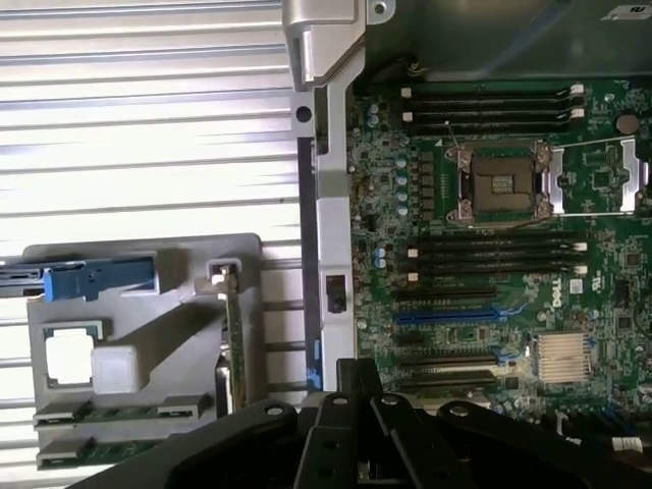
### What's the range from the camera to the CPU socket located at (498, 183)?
35.5 cm.

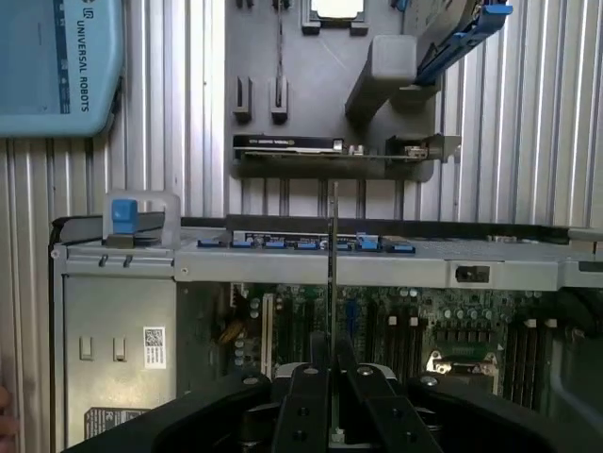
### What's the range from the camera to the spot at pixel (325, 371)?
11.0 cm.

